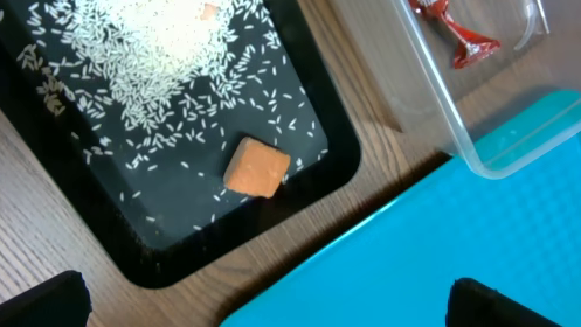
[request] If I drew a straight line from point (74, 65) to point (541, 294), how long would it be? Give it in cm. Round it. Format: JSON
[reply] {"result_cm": 48}
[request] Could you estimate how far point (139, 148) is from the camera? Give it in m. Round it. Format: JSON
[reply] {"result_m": 0.27}
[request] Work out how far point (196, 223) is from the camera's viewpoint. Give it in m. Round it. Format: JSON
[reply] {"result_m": 0.29}
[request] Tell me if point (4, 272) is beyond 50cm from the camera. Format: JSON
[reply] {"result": false}
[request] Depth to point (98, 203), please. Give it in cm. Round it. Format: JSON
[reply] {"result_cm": 26}
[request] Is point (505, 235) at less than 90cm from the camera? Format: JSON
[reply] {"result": true}
